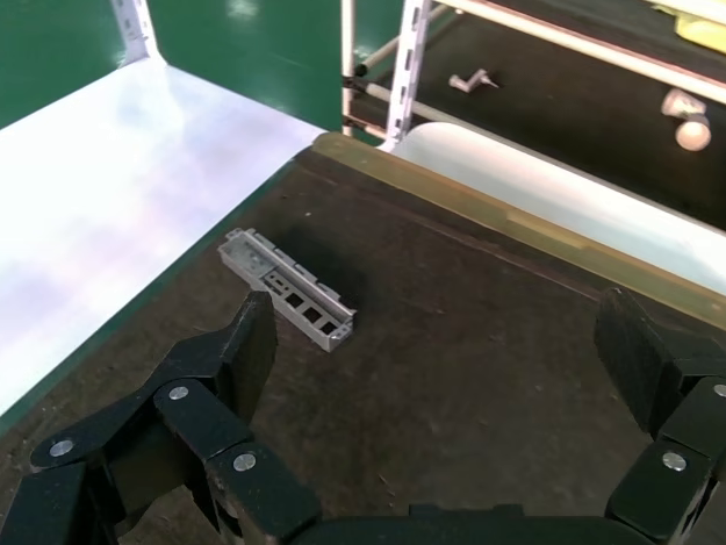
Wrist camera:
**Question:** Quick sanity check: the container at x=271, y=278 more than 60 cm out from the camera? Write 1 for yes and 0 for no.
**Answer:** 0

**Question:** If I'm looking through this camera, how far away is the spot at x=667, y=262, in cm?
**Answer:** Roughly 51.5 cm.

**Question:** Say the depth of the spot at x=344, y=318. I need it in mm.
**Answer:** 388 mm.

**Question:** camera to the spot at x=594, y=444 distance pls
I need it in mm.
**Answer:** About 342 mm.

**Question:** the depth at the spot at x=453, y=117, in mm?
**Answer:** Approximately 1270 mm.

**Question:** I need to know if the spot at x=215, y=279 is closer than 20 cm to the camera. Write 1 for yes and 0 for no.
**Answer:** 0

